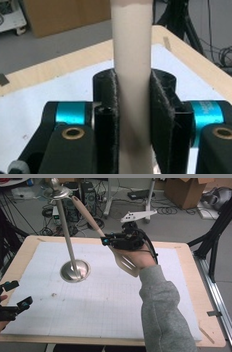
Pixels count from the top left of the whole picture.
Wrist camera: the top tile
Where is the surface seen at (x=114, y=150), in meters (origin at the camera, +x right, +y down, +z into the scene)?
(-0.001, 0.019, 0.078)

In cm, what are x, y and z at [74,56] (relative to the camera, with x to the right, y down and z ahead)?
(-10.5, -7.8, 65.6)

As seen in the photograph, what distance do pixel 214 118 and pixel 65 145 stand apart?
0.043m

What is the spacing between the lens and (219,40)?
6.076 ft

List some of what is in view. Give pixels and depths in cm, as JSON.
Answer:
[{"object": "spatula shaft", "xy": [133, 28], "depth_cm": 8.5}]

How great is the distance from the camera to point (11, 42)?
1.921 meters

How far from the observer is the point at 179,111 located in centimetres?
7.5

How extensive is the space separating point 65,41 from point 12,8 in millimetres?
634

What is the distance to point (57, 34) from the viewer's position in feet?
6.455

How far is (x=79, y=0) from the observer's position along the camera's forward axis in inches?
74.58

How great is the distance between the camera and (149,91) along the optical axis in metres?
0.097

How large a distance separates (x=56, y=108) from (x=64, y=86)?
1.581 ft

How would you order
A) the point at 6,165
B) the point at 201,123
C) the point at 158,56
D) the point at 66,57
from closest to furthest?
the point at 201,123, the point at 6,165, the point at 158,56, the point at 66,57

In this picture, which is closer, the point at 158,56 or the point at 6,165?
the point at 6,165

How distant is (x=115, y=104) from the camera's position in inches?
3.15

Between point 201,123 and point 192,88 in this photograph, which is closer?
point 201,123

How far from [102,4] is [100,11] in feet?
0.189

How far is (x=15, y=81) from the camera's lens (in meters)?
0.601
